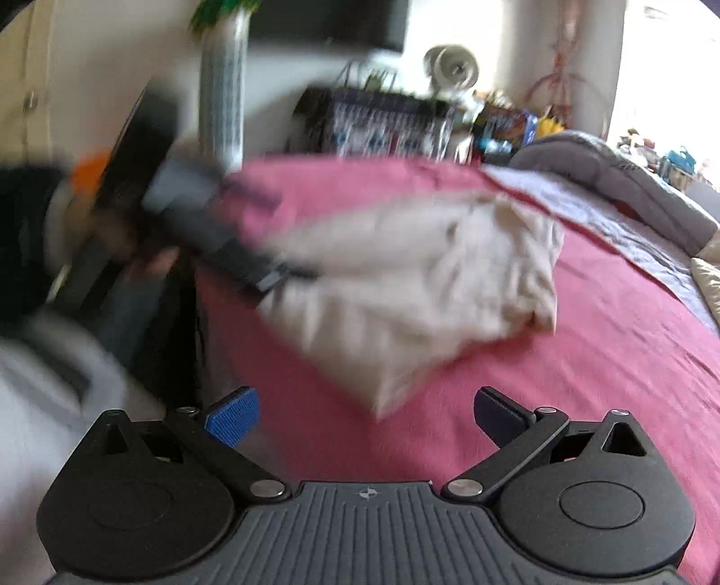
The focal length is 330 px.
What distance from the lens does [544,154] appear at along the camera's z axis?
929 millimetres

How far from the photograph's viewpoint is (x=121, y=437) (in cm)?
6.7

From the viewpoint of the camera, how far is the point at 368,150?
4.521 feet

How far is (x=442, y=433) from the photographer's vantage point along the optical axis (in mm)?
157

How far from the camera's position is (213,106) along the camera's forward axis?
890mm

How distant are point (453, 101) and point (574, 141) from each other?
0.769 metres

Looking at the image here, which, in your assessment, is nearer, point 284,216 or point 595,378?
point 595,378

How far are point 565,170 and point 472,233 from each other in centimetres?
85.6

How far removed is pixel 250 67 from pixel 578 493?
1547mm

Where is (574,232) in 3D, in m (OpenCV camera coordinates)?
(0.352, -0.134, 0.483)

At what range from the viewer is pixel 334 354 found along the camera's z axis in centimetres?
18.1

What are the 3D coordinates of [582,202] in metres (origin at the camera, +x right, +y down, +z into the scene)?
(0.548, -0.278, 0.699)

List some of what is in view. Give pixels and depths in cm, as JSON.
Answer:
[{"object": "garment", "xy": [428, 279], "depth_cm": 24.5}, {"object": "grey duvet", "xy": [630, 180], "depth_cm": 72.8}]

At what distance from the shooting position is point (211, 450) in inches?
2.64

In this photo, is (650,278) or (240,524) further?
(650,278)

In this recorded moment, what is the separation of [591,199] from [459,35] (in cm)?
152.0

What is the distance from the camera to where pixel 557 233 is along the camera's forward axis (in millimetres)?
336

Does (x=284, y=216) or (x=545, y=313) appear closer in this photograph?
(x=545, y=313)
